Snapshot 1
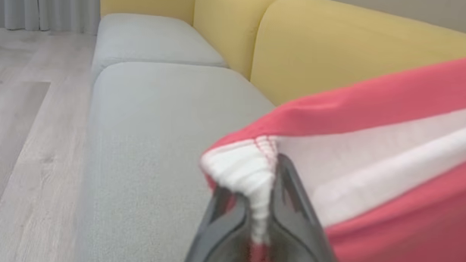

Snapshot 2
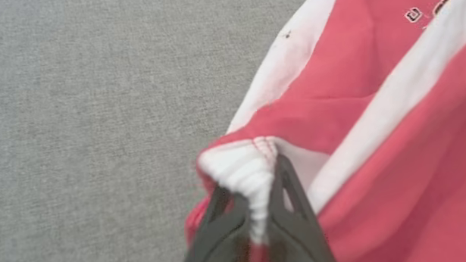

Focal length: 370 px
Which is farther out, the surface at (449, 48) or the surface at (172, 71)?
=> the surface at (172, 71)
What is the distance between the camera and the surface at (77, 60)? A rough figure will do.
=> about 0.20 meters
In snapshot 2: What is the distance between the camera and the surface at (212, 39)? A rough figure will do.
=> about 0.22 meters
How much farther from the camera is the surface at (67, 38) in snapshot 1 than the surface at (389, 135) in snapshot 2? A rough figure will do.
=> 2.88 meters
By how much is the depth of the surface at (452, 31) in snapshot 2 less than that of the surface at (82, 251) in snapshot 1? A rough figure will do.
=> 0.46 meters
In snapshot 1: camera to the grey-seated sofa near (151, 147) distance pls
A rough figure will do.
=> about 0.80 meters
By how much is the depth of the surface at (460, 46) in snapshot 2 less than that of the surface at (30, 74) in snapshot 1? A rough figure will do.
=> 2.04 meters
